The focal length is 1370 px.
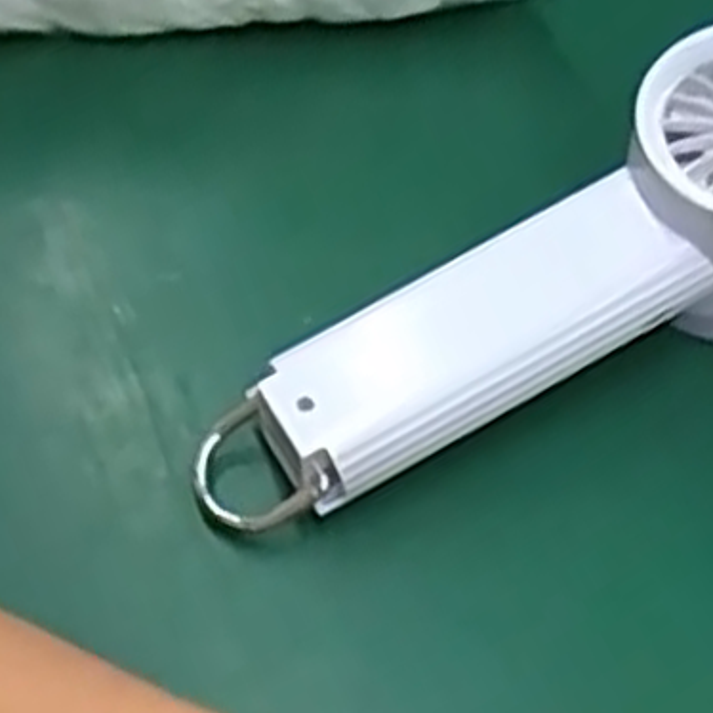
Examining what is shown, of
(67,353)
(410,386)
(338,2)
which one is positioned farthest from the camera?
(338,2)

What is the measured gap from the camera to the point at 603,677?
34.1cm

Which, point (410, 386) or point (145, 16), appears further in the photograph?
point (145, 16)

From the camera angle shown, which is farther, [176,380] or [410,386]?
[176,380]

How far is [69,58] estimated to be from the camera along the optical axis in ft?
1.431

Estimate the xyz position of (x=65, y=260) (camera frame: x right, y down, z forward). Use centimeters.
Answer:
(-8.2, -2.7, 38.4)

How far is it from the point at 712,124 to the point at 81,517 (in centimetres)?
18.7

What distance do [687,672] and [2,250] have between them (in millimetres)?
218

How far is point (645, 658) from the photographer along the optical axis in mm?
343

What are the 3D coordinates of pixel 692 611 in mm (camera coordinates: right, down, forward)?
(86, 65, 348)

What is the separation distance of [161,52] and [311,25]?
1.92 inches

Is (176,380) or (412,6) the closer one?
(176,380)

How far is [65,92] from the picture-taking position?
0.432m

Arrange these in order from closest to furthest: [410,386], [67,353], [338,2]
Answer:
[410,386]
[67,353]
[338,2]

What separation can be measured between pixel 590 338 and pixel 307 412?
0.243 feet

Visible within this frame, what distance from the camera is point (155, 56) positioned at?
0.436 m

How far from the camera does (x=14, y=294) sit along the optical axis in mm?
376

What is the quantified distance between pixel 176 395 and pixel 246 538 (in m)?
0.048

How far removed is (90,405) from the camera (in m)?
0.359

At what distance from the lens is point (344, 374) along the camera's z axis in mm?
338

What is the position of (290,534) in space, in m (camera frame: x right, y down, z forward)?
(-0.016, 0.045, 0.341)

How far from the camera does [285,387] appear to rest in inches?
13.16

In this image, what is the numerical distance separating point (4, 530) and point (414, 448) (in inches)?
4.08
